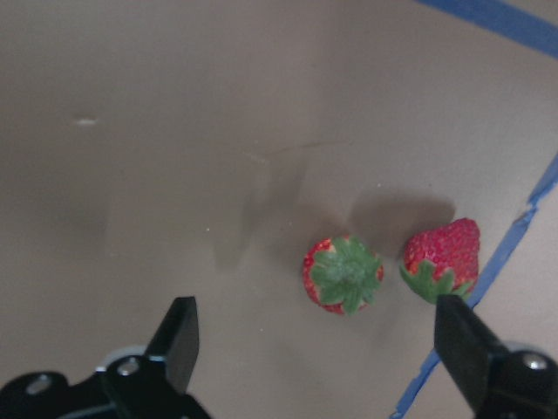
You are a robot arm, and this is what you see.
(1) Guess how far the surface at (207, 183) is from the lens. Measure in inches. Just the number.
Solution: 6
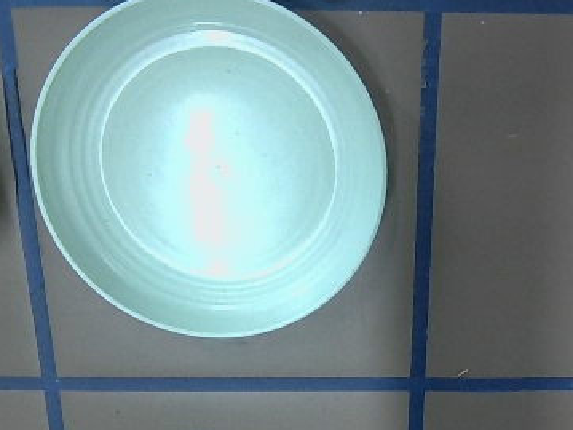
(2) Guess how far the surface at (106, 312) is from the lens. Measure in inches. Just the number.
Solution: 19
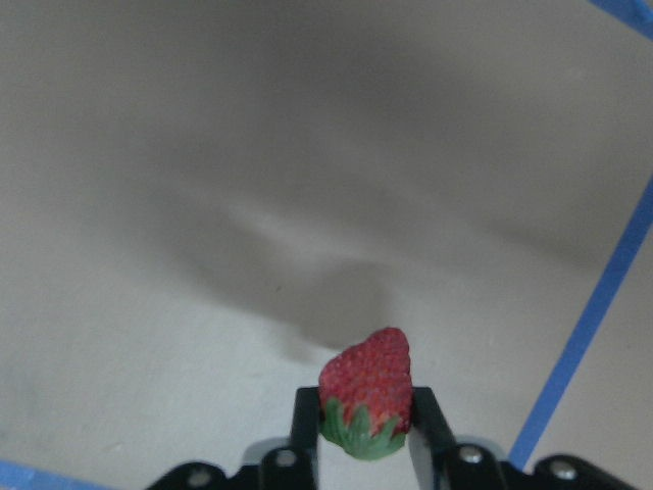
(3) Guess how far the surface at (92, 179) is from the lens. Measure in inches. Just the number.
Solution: 6
